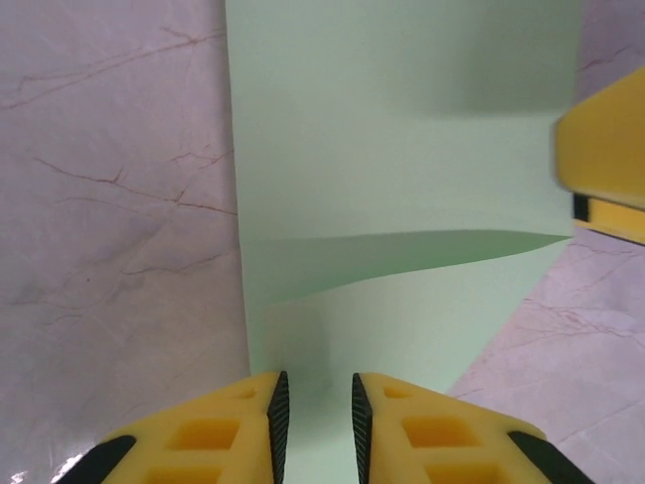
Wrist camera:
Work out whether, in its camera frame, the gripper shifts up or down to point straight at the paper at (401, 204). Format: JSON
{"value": "up"}
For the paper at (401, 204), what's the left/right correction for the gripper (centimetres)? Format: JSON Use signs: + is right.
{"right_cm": 2.6}
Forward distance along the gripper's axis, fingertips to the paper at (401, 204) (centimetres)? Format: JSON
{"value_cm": 4.8}
